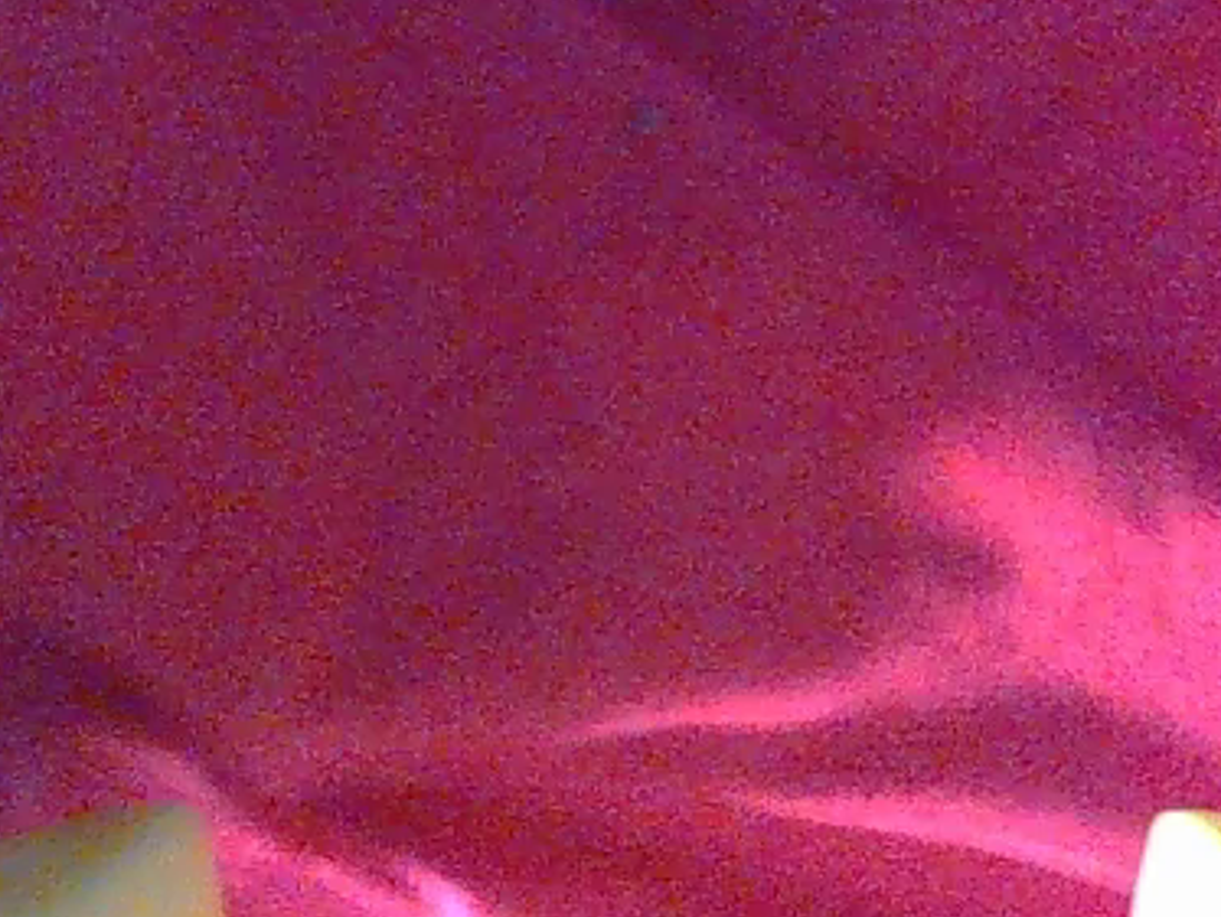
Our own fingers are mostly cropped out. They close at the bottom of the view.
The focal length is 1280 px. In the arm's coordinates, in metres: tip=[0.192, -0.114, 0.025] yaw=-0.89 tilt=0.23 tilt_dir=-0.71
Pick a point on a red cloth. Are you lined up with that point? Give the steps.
Red cloth: pixel (390, 194)
Spot straight below the gripper: (626, 720)
Offset right in the image ≈ -0.015 m
Offset up in the image ≈ 0.046 m
Image right, in the arm's axes = (cos(yaw), sin(yaw)) = (cos(-0.89), sin(-0.89)) = (0.629, -0.777)
Image up, in the arm's axes = (-sin(yaw), cos(yaw)) = (0.777, 0.629)
Move = offset right × image right + offset up × image up = -0.015 × (0.629, -0.777) + 0.046 × (0.777, 0.629) = (0.026, 0.041) m
New position = tip + move = (0.192, -0.114) + (0.026, 0.041) = (0.218, -0.073) m
Length of the move = √(0.026² + 0.041²) = 0.049 m
Lined up (within 0.02 m)? 0.049 ≥ 0.02, so no
